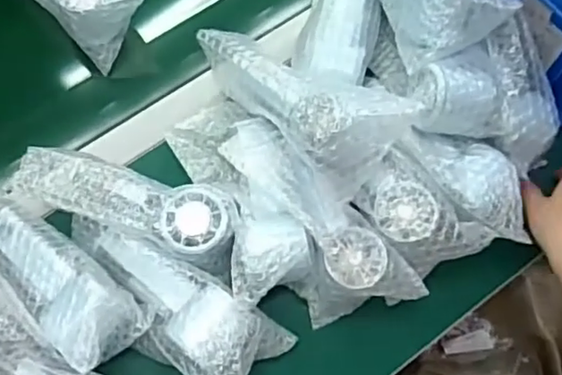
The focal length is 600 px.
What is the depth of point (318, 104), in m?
0.501
